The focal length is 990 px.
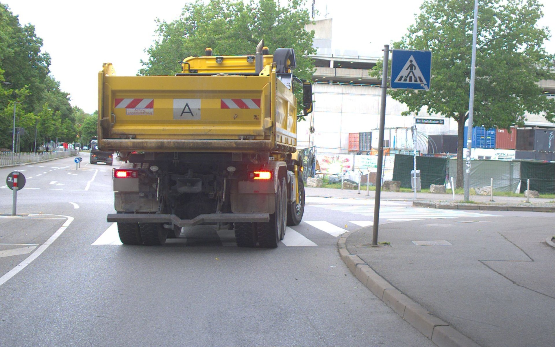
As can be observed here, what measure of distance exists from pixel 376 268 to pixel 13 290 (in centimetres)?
410

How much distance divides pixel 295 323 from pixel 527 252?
6328mm

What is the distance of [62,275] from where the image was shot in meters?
11.7

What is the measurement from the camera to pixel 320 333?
812 centimetres

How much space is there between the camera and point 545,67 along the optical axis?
47169 millimetres

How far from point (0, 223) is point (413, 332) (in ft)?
41.3

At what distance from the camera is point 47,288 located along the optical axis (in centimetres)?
1047

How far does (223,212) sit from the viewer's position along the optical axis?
1511 cm

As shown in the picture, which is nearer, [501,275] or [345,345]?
[345,345]

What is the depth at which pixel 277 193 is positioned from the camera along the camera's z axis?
14.5 meters

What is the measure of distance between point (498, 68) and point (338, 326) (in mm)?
38055

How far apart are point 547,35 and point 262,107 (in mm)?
35769

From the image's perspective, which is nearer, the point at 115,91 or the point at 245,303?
the point at 245,303

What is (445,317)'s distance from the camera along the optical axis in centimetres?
822

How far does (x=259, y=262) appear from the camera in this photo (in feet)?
43.6

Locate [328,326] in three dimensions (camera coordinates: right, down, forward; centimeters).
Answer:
(46, 134, 852)

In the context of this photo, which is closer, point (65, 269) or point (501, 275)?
point (501, 275)

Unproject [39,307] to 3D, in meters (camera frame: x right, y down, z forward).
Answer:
(-2.19, 1.27, 9.19)

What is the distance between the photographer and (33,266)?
41.0 ft

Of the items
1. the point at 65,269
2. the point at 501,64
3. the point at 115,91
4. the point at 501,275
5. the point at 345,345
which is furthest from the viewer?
the point at 501,64

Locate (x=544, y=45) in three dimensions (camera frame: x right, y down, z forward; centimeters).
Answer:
(1295, -596, 4776)

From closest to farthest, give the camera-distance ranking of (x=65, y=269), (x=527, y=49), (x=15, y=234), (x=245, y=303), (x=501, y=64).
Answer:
(x=245, y=303)
(x=65, y=269)
(x=15, y=234)
(x=501, y=64)
(x=527, y=49)

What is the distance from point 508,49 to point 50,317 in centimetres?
4010
